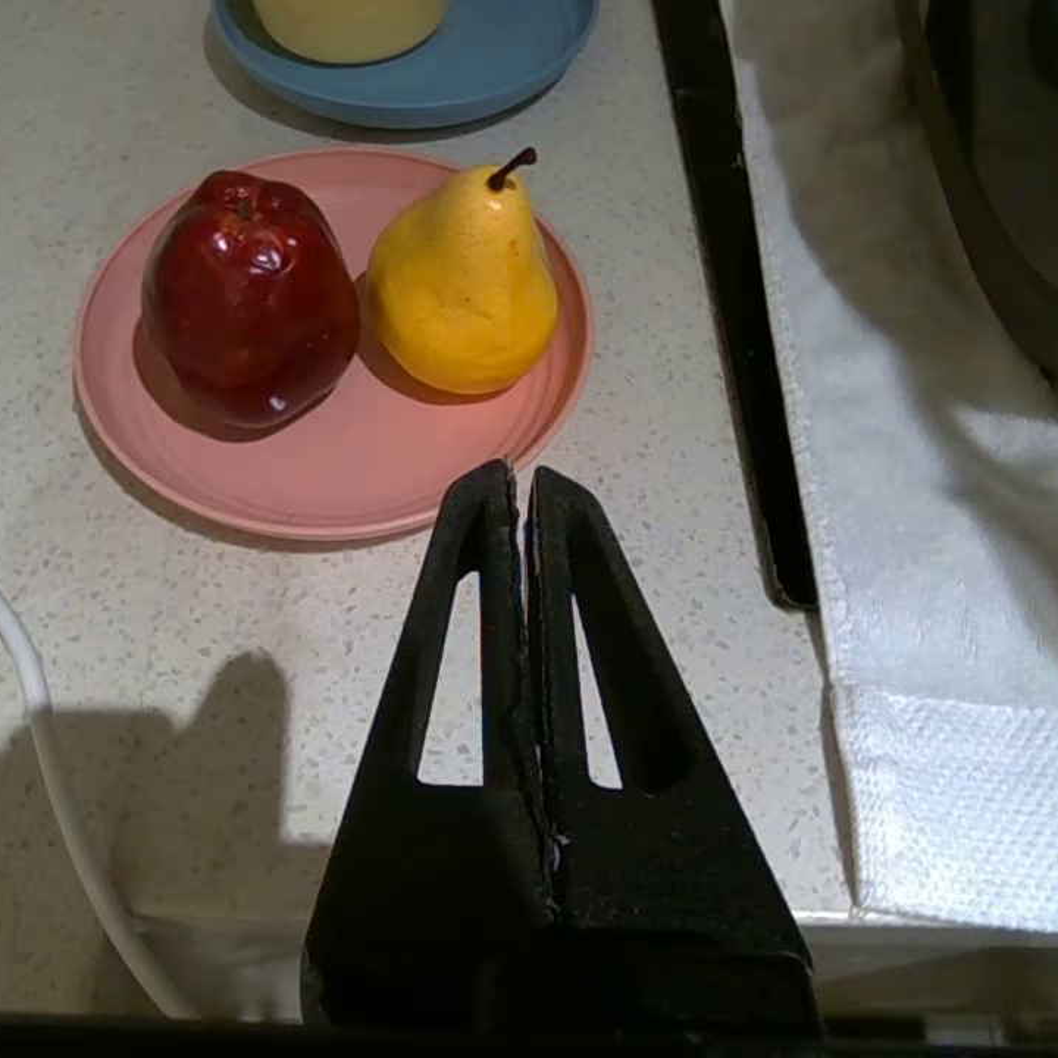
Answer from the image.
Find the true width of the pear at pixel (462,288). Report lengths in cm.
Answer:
6.2 cm
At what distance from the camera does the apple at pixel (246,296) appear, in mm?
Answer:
303 mm
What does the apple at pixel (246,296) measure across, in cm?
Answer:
6.9 cm
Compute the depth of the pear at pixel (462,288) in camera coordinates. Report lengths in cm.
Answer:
32.0 cm
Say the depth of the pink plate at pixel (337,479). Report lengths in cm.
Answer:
33.9 cm
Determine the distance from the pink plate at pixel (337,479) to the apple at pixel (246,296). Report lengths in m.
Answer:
0.071 m
